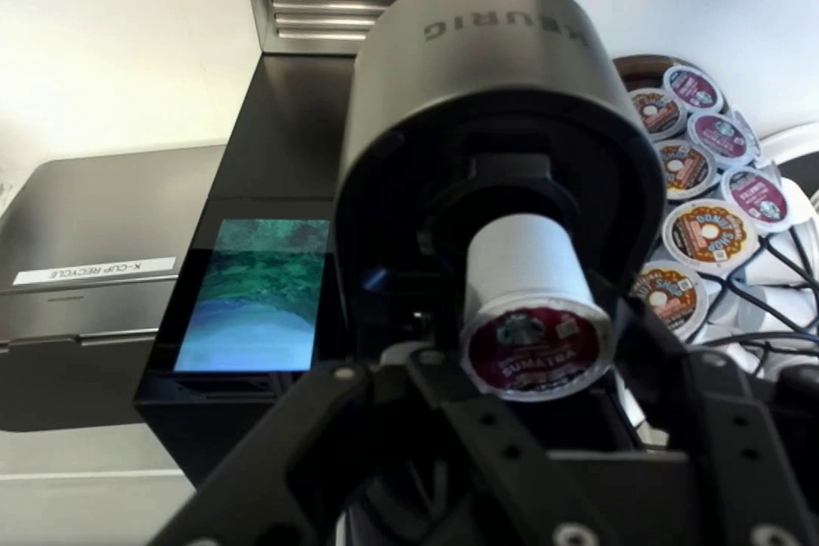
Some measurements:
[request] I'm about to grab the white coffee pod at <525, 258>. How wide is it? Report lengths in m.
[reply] The white coffee pod at <525, 258> measures 0.038 metres across.
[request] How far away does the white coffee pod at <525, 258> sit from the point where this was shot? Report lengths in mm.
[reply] From the viewpoint of this photo, the white coffee pod at <525, 258> is 161 millimetres away.
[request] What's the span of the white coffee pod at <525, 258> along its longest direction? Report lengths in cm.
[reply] Lengthwise, the white coffee pod at <525, 258> comes in at around 5.8 centimetres.
